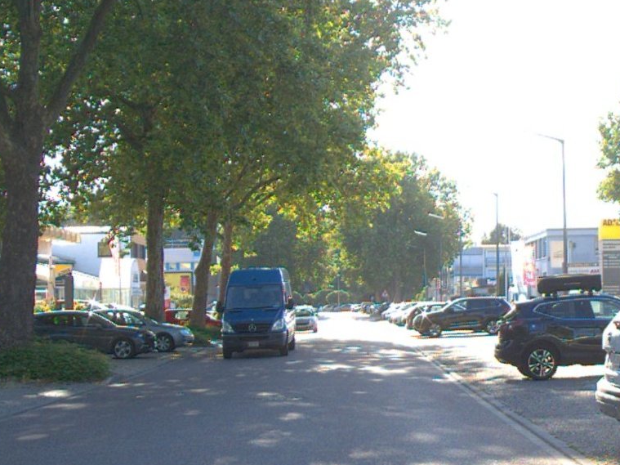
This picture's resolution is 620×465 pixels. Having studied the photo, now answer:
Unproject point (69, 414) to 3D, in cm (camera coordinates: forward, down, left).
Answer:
(1883, 247, 341)

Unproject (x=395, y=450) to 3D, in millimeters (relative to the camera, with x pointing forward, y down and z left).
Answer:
(12765, 2026, -838)

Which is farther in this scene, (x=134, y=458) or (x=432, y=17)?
(x=432, y=17)

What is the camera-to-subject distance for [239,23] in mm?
27507

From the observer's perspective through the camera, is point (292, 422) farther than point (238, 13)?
No

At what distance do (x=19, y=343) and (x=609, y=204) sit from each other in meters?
47.0

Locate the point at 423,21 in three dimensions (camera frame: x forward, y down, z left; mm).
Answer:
(51205, -7760, -4420)

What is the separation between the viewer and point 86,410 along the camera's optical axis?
1961cm

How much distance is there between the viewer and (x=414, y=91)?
51.1 m

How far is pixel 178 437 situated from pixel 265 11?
14985 mm

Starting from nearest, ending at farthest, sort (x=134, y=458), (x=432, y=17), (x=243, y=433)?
(x=134, y=458), (x=243, y=433), (x=432, y=17)

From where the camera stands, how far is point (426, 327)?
198 ft

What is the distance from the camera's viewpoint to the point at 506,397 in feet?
67.9

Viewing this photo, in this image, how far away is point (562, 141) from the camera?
58.7 m

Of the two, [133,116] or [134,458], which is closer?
[134,458]

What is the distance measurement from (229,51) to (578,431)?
15.4m

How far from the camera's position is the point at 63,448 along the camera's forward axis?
44.1 ft

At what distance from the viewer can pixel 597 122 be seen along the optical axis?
71976 millimetres

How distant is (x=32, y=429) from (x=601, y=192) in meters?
58.4

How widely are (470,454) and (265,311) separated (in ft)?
91.1

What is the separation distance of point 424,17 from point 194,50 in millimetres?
22709

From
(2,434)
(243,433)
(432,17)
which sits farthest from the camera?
(432,17)

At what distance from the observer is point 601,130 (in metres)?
71.8
